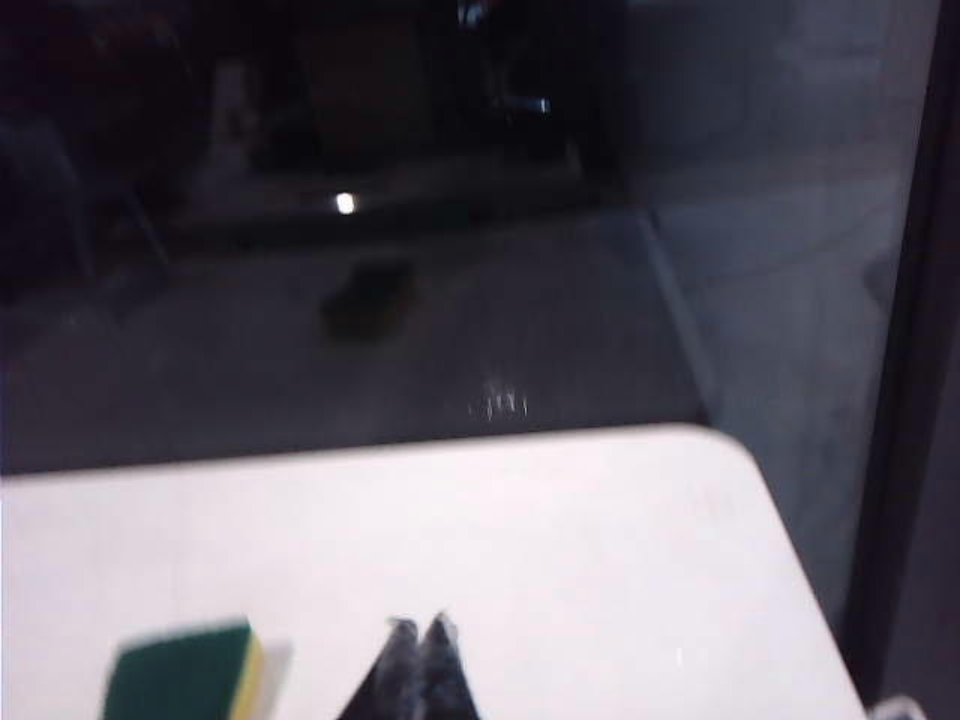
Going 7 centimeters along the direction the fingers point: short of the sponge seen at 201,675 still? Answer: Yes
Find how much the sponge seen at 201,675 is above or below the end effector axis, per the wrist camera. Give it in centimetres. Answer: 22.3 down
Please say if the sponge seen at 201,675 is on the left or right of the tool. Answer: left
